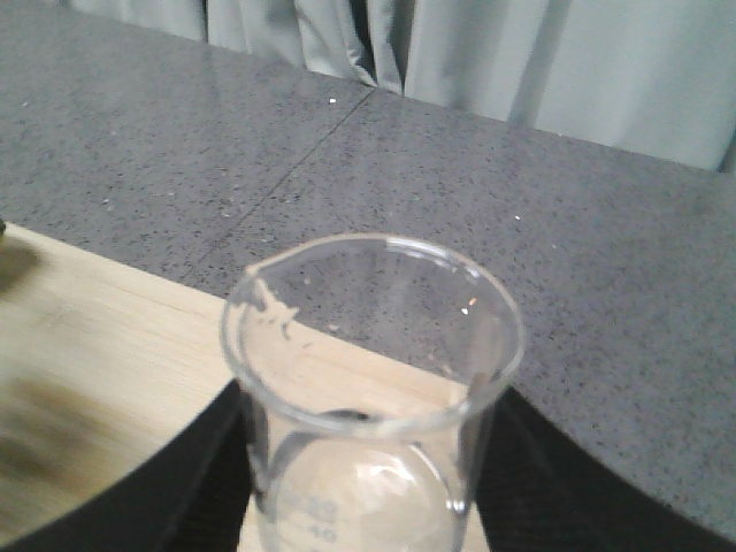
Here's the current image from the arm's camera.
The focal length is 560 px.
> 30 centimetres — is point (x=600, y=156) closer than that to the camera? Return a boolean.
False
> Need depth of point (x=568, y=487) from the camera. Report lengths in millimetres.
Around 75 millimetres
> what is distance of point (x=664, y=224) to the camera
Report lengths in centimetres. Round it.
Around 43 centimetres
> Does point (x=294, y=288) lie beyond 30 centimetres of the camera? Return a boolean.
False
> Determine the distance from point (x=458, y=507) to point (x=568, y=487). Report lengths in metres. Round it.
Around 0.05 metres
